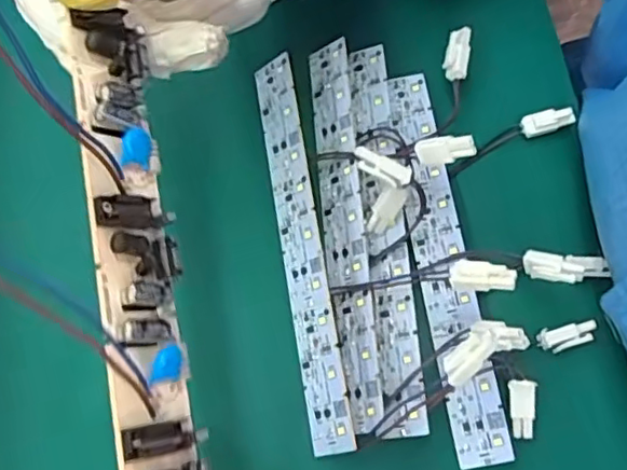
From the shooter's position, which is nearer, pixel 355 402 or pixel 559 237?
pixel 355 402

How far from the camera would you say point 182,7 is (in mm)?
237

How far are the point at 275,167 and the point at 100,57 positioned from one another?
128 millimetres

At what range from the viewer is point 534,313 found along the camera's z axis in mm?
305

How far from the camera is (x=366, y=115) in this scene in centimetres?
32.8

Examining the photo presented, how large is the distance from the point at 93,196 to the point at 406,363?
6.29 inches

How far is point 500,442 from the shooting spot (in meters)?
0.281

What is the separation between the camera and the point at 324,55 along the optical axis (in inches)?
13.22

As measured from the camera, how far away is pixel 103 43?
0.200 metres

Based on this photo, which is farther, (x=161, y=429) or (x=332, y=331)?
(x=332, y=331)

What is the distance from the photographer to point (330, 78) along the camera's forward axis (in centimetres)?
33.0

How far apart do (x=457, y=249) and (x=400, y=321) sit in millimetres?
46

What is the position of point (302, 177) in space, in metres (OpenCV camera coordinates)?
(-0.005, -0.027, 0.309)

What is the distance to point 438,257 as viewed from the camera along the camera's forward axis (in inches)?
12.10

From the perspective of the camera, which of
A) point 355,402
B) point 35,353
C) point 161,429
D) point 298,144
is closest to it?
point 161,429

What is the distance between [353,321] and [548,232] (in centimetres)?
11.0

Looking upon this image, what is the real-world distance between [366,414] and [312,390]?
27 mm

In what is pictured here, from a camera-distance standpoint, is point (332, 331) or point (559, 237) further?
point (559, 237)

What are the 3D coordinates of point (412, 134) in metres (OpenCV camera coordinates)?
(0.050, -0.051, 0.326)

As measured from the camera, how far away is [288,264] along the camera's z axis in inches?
12.18

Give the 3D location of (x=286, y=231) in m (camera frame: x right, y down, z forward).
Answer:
(-0.013, -0.002, 0.313)

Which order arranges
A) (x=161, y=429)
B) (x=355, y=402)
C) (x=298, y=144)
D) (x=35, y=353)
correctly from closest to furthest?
1. (x=161, y=429)
2. (x=355, y=402)
3. (x=298, y=144)
4. (x=35, y=353)
